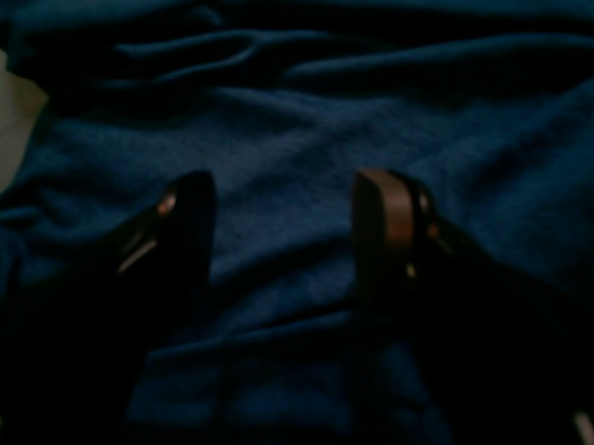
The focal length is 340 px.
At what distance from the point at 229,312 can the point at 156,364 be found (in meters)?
0.04

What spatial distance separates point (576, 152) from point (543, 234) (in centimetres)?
3.4

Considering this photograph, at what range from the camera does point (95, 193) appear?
176 mm

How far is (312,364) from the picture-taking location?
0.14m

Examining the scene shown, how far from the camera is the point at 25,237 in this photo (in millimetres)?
182

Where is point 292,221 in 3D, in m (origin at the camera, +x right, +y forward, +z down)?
(-0.002, 0.153, 0.000)

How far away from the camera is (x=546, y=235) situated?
0.12m

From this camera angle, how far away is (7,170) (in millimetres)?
214

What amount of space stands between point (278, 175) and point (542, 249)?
0.351 feet

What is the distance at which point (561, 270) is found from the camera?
0.372ft

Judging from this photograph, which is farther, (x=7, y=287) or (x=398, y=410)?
(x=7, y=287)

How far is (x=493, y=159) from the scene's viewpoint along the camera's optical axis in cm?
13.0

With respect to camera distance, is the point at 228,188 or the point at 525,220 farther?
the point at 228,188

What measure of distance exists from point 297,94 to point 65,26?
0.393 ft

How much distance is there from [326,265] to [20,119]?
0.739 feet

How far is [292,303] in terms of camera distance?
146mm

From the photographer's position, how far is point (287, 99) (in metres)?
0.16

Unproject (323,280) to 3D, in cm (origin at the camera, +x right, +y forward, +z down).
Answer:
(1.1, 14.4, 2.5)

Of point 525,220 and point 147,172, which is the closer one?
point 525,220

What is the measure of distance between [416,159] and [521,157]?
3.9 cm

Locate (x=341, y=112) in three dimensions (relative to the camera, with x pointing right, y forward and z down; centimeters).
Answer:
(2.0, 15.5, -5.1)
